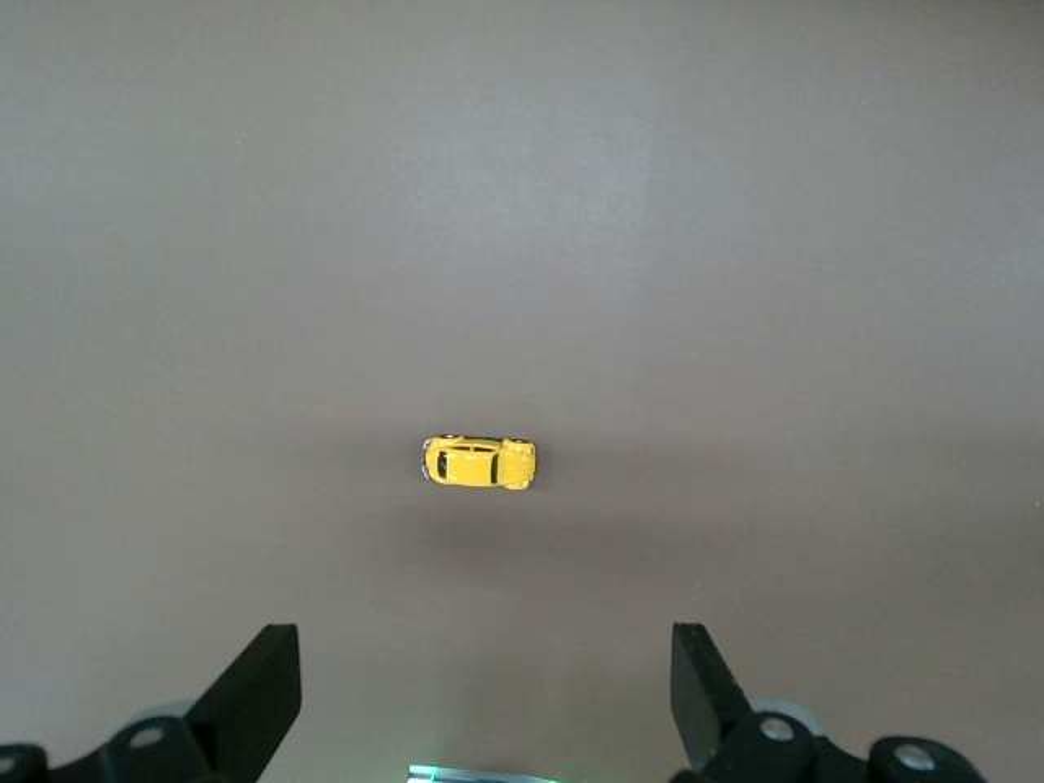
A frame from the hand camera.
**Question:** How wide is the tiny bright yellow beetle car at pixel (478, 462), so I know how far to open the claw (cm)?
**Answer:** About 4.6 cm across.

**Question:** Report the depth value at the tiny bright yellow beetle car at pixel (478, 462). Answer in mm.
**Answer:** The tiny bright yellow beetle car at pixel (478, 462) sits about 591 mm away.

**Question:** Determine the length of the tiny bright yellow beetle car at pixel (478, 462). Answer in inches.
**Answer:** About 4.4 in.

